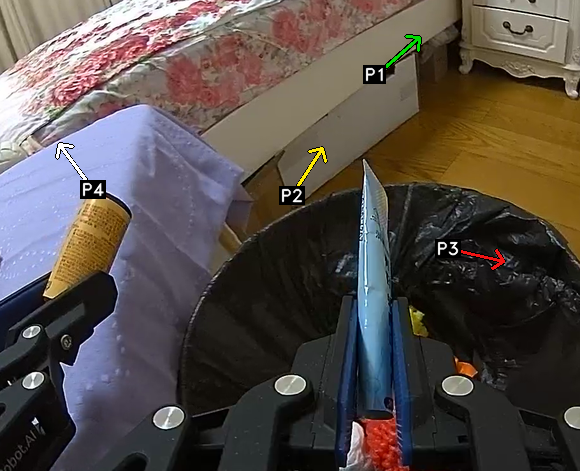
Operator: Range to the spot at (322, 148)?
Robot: 1.12 m
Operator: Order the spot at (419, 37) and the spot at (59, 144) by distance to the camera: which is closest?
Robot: the spot at (59, 144)
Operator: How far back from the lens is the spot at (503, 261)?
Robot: 0.25 m
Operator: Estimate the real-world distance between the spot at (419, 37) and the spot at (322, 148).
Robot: 0.57 m
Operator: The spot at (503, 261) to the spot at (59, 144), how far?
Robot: 0.46 m
